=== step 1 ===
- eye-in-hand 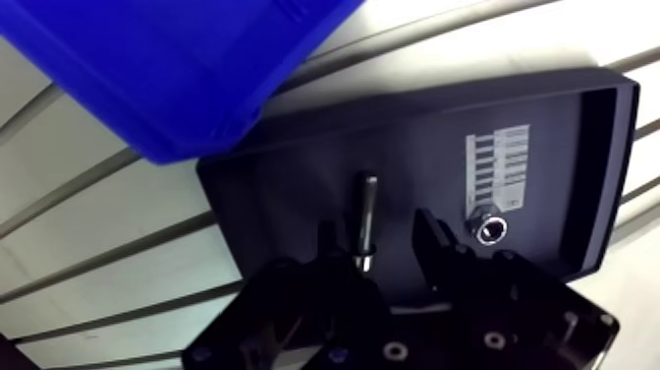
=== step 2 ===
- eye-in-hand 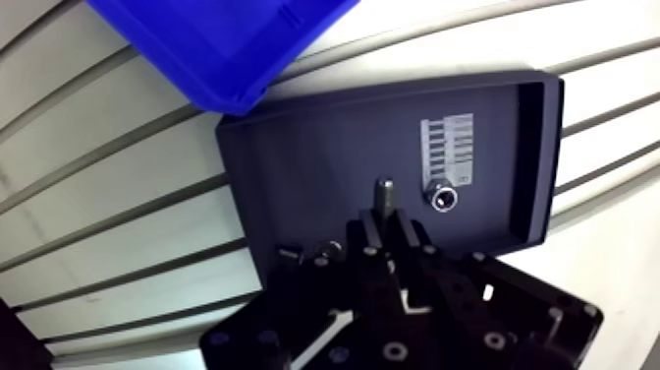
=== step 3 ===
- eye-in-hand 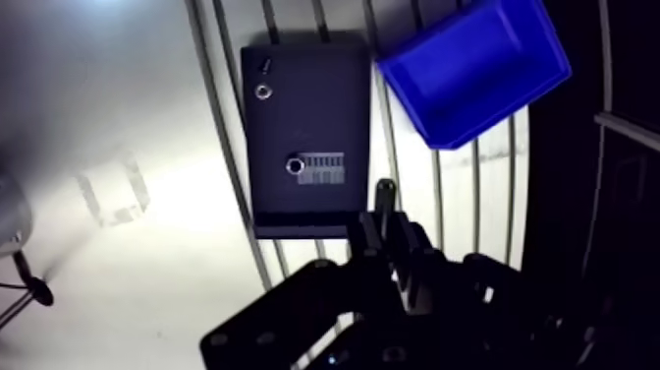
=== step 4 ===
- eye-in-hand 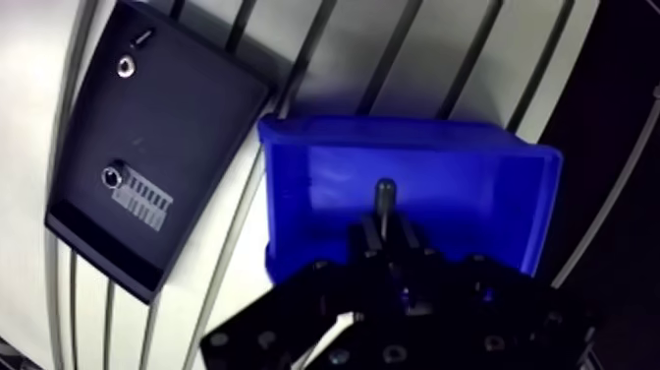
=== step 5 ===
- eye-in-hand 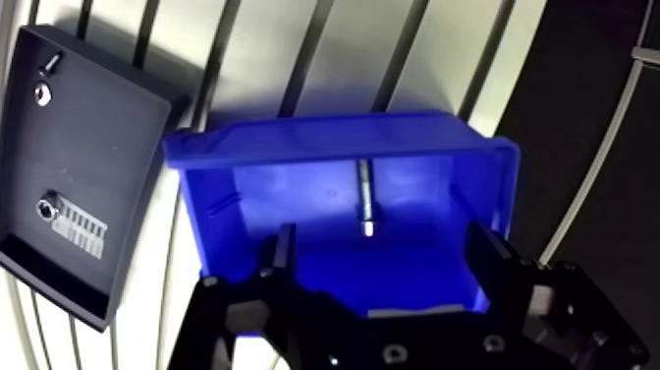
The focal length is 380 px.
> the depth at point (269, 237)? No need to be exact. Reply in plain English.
The camera sees point (269, 237) at a depth of 25 centimeters.
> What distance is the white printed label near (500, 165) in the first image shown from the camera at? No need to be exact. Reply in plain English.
The estimated depth of the white printed label near (500, 165) in the first image shown from the camera is 17 centimeters.
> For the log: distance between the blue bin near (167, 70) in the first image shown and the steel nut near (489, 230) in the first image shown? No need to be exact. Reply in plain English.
Taking depth into account, the blue bin near (167, 70) in the first image shown and the steel nut near (489, 230) in the first image shown are 17 centimeters apart.
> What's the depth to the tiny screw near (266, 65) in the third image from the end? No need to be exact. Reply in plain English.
In camera coordinates, the tiny screw near (266, 65) in the third image from the end has a depth of 36 centimeters.
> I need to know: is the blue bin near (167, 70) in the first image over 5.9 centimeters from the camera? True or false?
true
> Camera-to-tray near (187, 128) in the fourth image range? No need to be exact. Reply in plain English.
Seen from the camera, the tray near (187, 128) in the fourth image lies at a depth of 26 centimeters.
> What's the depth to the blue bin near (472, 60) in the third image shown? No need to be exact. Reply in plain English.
The range from the camera to the blue bin near (472, 60) in the third image shown is 37 centimeters.
